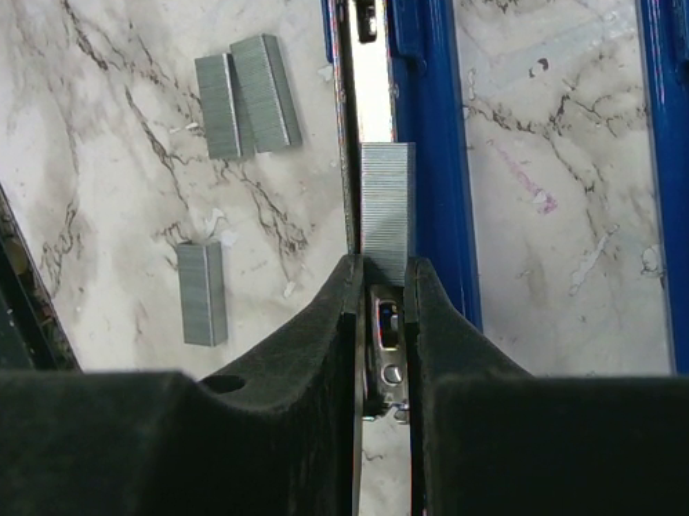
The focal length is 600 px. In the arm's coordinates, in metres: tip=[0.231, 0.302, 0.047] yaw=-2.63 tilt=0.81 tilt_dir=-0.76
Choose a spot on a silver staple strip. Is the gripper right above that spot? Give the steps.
Silver staple strip: at (387, 157)
Going straight down, the gripper lands at: (430, 242)
Offset right in the picture: about 0.000 m
Offset up in the picture: about 0.027 m
Picture right, in the arm's axes = (cos(yaw), sin(yaw)) = (cos(-2.63), sin(-2.63)) = (-0.872, -0.490)
Picture up, in the arm's axes = (-sin(yaw), cos(yaw)) = (0.490, -0.872)
Move = offset right * picture right + offset up * picture up = 0.000 * (-0.872, -0.490) + 0.027 * (0.490, -0.872) = (0.013, -0.024) m
Target = tip + move = (0.231, 0.302) + (0.013, -0.024) = (0.244, 0.278) m
Distance to move = sqrt(0.013^2 + (-0.024)^2) = 0.027 m
Lined up (within 0.02 m)? 0.027 >= 0.02, so no
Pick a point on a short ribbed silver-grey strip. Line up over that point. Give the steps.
Short ribbed silver-grey strip: at (261, 75)
Going straight down, the gripper lands at: (430, 242)
Offset right in the picture: about -0.052 m
Offset up in the picture: about 0.051 m
Picture right, in the arm's axes = (cos(yaw), sin(yaw)) = (cos(-2.63), sin(-2.63)) = (-0.872, -0.490)
Picture up, in the arm's axes = (-sin(yaw), cos(yaw)) = (0.490, -0.872)
Move = offset right * picture right + offset up * picture up = -0.052 * (-0.872, -0.490) + 0.051 * (0.490, -0.872) = (0.070, -0.019) m
Target = tip + move = (0.231, 0.302) + (0.070, -0.019) = (0.301, 0.283) m
Distance to move = sqrt(0.070^2 + (-0.019)^2) = 0.073 m
Lined up before the move (within 0.02 m)? 0.073 >= 0.02, so no
